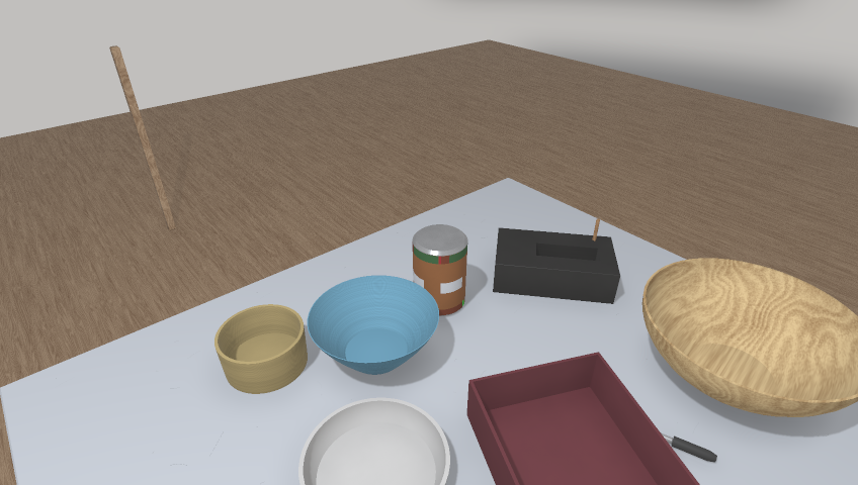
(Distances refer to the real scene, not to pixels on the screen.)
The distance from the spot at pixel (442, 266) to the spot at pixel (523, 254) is 15 centimetres.
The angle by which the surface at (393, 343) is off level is 0°.
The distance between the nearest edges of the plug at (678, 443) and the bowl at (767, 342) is 5 centimetres.
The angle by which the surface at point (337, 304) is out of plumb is 32°.
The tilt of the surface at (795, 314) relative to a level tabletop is 55°.
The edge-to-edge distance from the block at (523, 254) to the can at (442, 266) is 5 centimetres.
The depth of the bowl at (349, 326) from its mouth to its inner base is 6 centimetres.
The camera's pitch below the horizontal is 33°.
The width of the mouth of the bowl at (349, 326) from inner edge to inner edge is 16 centimetres.
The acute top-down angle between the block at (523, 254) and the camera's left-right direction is 9°.
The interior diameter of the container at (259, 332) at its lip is 10 centimetres.
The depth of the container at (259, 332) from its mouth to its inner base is 4 centimetres.
